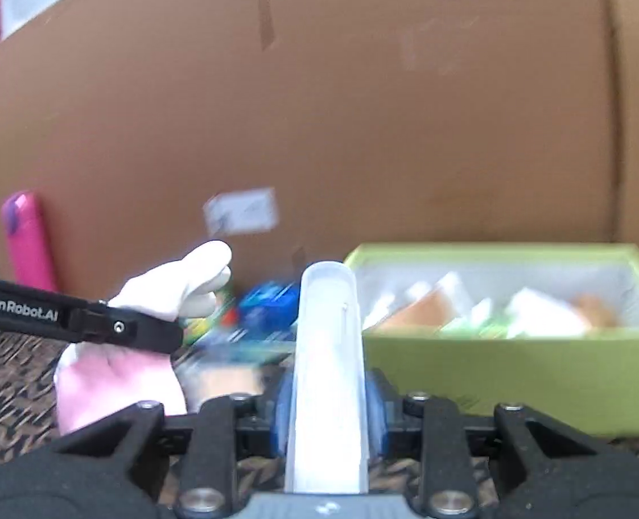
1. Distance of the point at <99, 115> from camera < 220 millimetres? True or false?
False
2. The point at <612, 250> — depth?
About 326 millimetres
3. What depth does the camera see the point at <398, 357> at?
About 264 millimetres
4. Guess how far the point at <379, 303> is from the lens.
About 416 millimetres
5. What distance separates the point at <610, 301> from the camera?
About 337 millimetres
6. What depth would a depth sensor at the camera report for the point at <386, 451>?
About 90 millimetres
